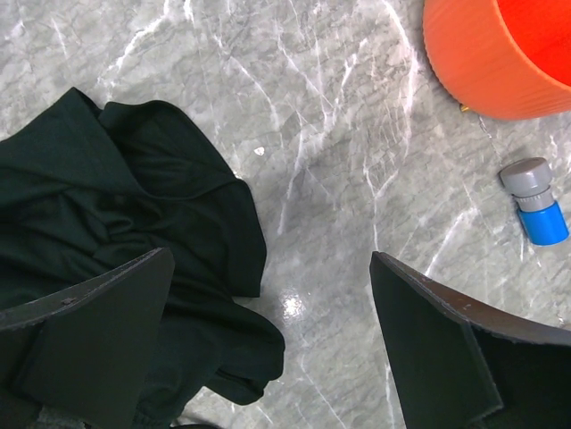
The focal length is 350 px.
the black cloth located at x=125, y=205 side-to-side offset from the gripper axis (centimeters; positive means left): 10
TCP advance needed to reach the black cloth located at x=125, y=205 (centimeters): 7
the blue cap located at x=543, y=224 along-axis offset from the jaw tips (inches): 4
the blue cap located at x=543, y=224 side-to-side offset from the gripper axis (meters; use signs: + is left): -0.21
